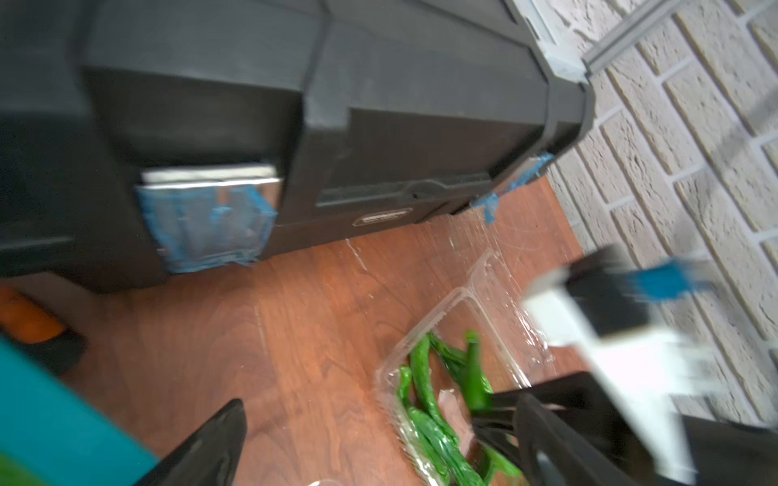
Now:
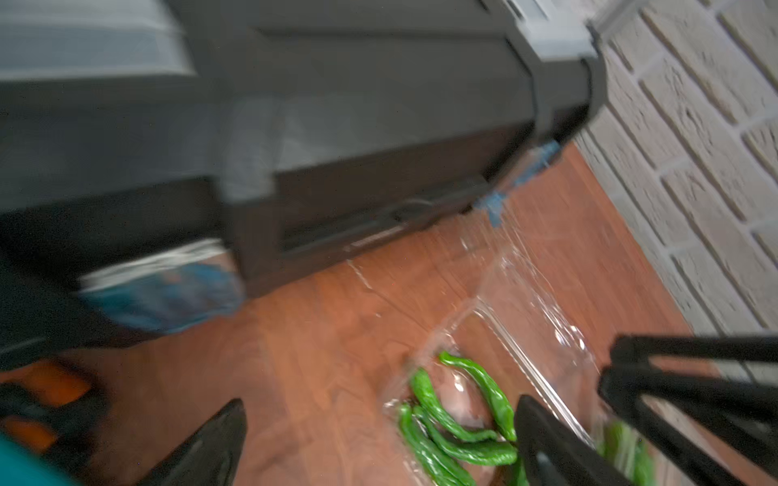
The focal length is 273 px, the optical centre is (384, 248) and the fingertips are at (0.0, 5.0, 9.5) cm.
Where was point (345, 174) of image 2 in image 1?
[400, 130]
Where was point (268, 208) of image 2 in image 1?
[336, 142]
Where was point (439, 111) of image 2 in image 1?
[480, 94]
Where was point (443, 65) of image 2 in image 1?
[487, 55]
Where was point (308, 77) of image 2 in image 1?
[387, 26]
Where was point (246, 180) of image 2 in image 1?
[330, 106]
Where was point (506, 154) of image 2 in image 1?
[512, 156]
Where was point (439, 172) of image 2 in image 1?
[463, 156]
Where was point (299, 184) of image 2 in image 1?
[363, 128]
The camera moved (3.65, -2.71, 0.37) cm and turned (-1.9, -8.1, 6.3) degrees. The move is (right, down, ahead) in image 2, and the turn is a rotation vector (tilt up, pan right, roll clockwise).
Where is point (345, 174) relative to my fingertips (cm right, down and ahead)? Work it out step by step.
Match in image 1: (400, 130)
Lens distortion: small
Corrected for the turn = (400, 130) rotated by (1.9, 8.1, -6.3) degrees = (426, 114)
Disparity in x = 426 - 345 = 81 px
Pixels from centre = 426 - 384 = 42 px
Depth = (focal length * move right - pixels from centre * move ahead) / disparity = (273 * 3.65 - 42 * 0.37) / 81 = (996.45 - 15.54) / 81 = 980.91 / 81 = 12.1 cm
Right of the camera ≈ -1.7 cm
Down from the camera ≈ -3.1 cm
From the fingertips = (right, down, depth) - fingertips = (-1.7, -3.1, 12.1) - (0.0, 5.0, 9.5) = (-1.7, -8.1, 2.6) cm
Is that point where the fingertips would close? no
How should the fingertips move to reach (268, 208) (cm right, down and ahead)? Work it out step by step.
Match in image 1: (336, 142)
Lens distortion: small
Corrected for the turn = (336, 142) rotated by (1.9, 8.1, -6.3) degrees = (363, 137)
Disparity in x = 363 - 268 = 95 px
Pixels from centre = 363 - 384 = -21 px
Depth = (focal length * move right - pixels from centre * move ahead) / disparity = (273 * 3.65 - (-21) * 0.37) / 95 = (996.45 - (-7.77)) / 95 = 1004.22 / 95 = 10.6 cm
Right of the camera = (x - centre x) * depth / focal length = (268 - 384) * 10.6 / 273 = -4.5 cm
Down from the camera = (y - centre y) * depth / focal length = (208 - 248) * 10.6 / 273 = -1.6 cm
From the fingertips = (right, down, depth) - fingertips = (-4.5, -1.6, 10.6) - (0.0, 5.0, 9.5) = (-4.5, -6.6, 1.1) cm
Is that point where the fingertips would close? no
